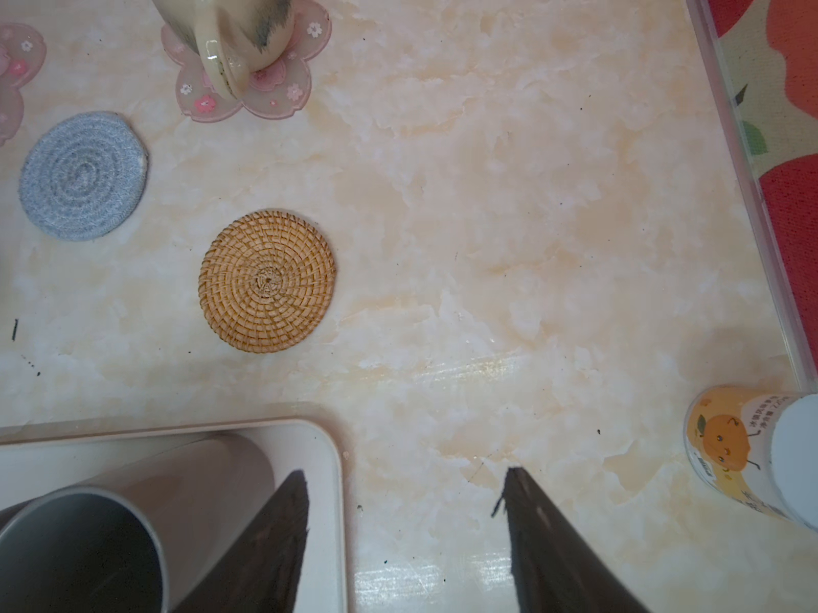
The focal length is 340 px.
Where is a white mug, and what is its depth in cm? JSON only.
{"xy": [239, 32], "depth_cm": 25.0}
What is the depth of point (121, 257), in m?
0.28
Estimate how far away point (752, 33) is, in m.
0.34
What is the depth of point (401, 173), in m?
0.29
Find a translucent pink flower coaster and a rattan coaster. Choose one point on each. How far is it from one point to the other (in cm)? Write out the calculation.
Translucent pink flower coaster: pixel (276, 96), depth ≈ 30.7 cm
Rattan coaster: pixel (269, 266), depth ≈ 27.5 cm
Difference in the image plane ≈ 14.4 cm
Depth difference = 30.7 - 27.5 = 3.2 cm
Distance = sqrt(difference in the image plane^2 + depth difference^2) = sqrt(14.4^2 + 3.2^2) = 14.8 cm
